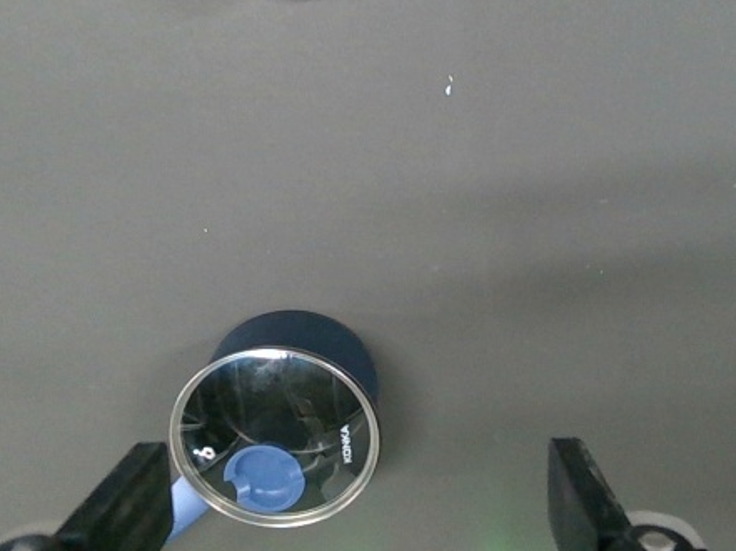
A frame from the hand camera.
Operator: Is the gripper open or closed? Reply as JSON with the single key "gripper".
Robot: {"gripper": "open"}
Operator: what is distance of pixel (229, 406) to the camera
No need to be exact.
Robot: ~54 centimetres
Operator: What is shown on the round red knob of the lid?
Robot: The knob is blue, not red.
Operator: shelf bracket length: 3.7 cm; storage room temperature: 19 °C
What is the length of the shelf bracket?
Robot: 3.7 cm
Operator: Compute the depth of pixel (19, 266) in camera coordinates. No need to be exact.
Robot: ~59 centimetres
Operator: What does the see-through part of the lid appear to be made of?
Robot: Clear glass
